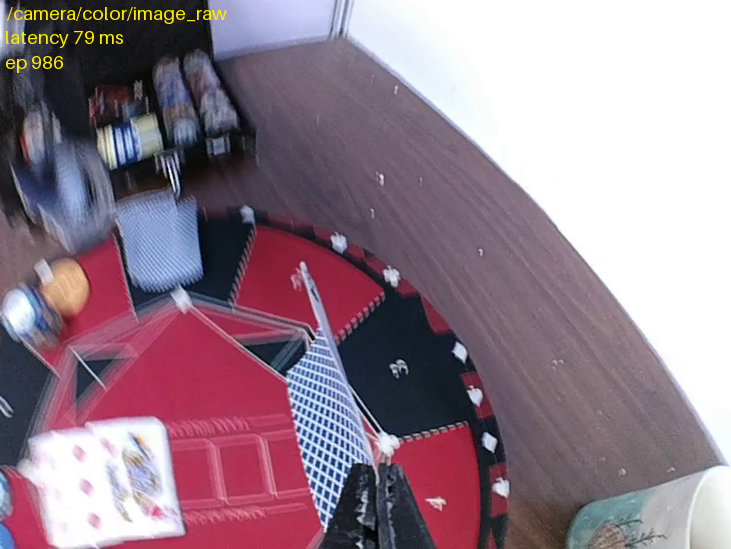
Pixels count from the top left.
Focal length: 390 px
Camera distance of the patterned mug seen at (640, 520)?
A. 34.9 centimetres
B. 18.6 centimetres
B.

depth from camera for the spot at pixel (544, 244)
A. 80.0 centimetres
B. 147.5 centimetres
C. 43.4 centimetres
C.

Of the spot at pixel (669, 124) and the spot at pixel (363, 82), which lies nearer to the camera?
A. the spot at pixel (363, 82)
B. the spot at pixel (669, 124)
B.

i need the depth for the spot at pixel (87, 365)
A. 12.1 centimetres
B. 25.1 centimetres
B.

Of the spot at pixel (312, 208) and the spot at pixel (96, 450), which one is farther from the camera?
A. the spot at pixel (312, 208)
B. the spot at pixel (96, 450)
A.

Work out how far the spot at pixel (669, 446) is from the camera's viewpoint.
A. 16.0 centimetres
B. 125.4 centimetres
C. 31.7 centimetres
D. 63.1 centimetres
C.

